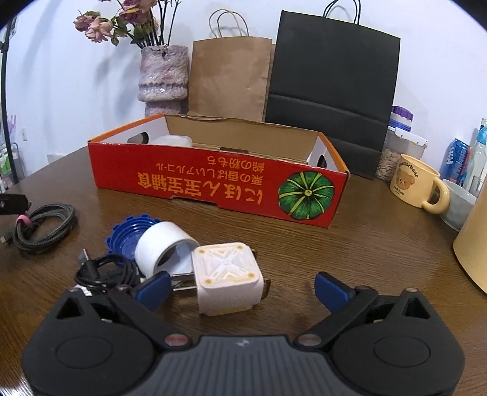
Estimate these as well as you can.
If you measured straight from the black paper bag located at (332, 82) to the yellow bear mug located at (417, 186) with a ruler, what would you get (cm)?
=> Estimated: 25.1cm.
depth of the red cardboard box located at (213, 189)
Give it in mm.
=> Its depth is about 244mm.
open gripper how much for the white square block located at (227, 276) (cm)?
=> Just about 4.1cm.
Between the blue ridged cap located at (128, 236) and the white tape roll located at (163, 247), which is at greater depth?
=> My answer is the blue ridged cap.
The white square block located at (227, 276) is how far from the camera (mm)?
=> I'd estimate 136mm.
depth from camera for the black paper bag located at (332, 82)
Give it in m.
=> Around 0.353m.
